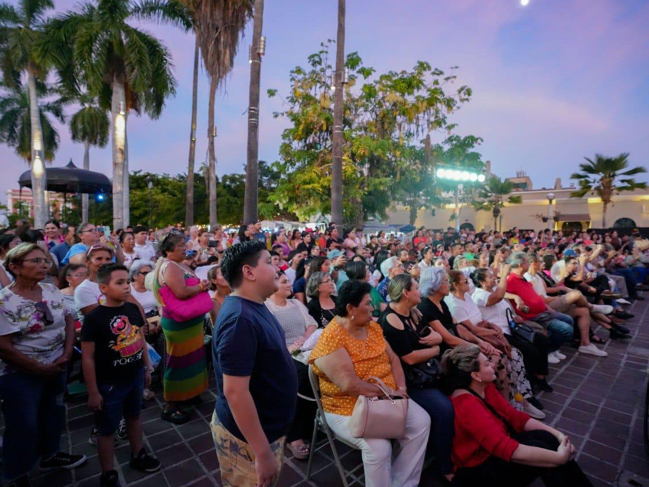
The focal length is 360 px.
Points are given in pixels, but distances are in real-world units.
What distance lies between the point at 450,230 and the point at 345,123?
8.35 metres

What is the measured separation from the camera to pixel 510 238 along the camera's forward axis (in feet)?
54.9

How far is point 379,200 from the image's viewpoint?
22.4m

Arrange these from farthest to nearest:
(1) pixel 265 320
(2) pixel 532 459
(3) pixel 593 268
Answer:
(3) pixel 593 268, (2) pixel 532 459, (1) pixel 265 320

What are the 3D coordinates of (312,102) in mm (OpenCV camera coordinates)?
(-662, -7590, 19394)

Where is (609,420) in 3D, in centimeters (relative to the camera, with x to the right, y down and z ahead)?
(295, 183, 370)

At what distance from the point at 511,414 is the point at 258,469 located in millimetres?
2056

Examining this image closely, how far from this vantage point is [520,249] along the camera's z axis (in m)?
12.3

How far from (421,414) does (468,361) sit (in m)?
0.52

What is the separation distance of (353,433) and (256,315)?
1.26 m

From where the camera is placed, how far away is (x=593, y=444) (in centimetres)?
328

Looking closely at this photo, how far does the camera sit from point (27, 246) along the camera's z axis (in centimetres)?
250

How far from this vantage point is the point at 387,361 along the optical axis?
9.08 ft

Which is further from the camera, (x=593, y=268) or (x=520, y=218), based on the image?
(x=520, y=218)

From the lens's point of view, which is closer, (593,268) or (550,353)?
(550,353)

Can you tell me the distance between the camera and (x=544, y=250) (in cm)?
1137

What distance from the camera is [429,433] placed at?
103 inches

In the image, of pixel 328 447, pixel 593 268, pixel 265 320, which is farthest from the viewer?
pixel 593 268

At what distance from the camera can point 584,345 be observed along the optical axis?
19.2ft

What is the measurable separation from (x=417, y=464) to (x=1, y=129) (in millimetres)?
39490

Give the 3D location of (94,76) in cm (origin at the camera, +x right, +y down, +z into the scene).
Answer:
(-855, -622, 1338)

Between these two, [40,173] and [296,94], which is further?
[296,94]

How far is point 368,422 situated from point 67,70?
19305 mm
